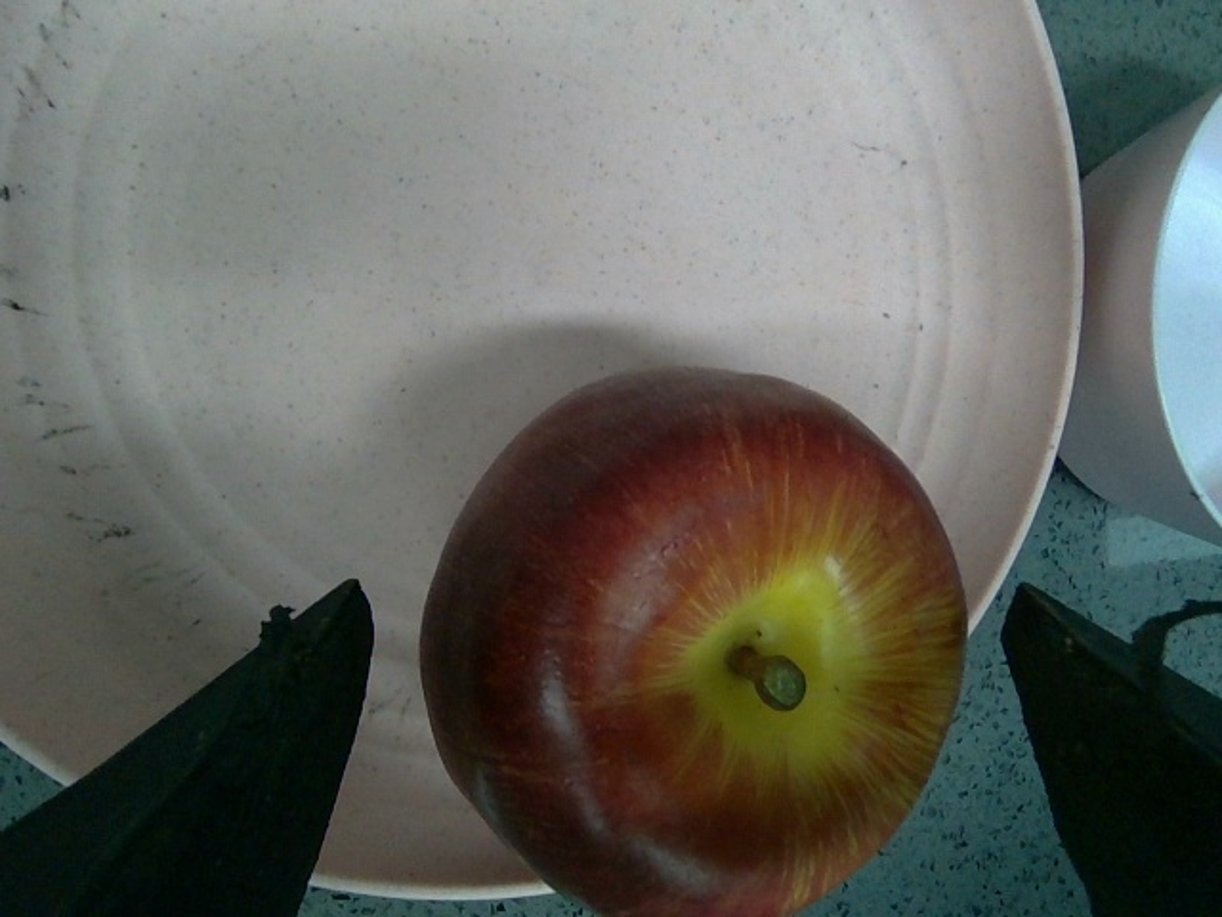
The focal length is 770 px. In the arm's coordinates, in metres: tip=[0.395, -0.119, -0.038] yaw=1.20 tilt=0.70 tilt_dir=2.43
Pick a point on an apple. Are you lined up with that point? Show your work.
Apple: at (694, 629)
Where the gripper would land if lowered vertically: (686, 608)
Error right in the image: about -0.005 m
Error up in the image: about -0.002 m
Image right, in the arm's axes = (cos(yaw), sin(yaw)) = (cos(1.20), sin(1.20)) = (0.362, 0.932)
Image up, in the arm's axes = (-sin(yaw), cos(yaw)) = (-0.932, 0.362)
Move = error right * image right + error up * image up = -0.005 * (0.362, 0.932) + (-0.002) * (-0.932, 0.362) = (0.000, -0.005) m
New position = tip + move = (0.395, -0.119) + (0.000, -0.005) = (0.395, -0.124) m
Distance to move = sqrt(0.000^2 + (-0.005)^2) = 0.005 m
Lined up (within 0.02 m)? 0.005 < 0.02, so yes
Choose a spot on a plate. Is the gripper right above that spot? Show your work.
Plate: at (325, 239)
Where the gripper would land if lowered vertically: (686, 608)
Error right in the image: about -0.053 m
Error up in the image: about 0.064 m
Image right, in the arm's axes = (cos(yaw), sin(yaw)) = (cos(1.20), sin(1.20)) = (0.362, 0.932)
Image up, in the arm's axes = (-sin(yaw), cos(yaw)) = (-0.932, 0.362)
Move = error right * image right + error up * image up = -0.053 * (0.362, 0.932) + 0.064 * (-0.932, 0.362) = (-0.079, -0.026) m
New position = tip + move = (0.395, -0.119) + (-0.079, -0.026) = (0.316, -0.145) m
Distance to move = sqrt((-0.079)^2 + (-0.026)^2) = 0.083 m
Lined up (within 0.02 m)? 0.083 >= 0.02, so no
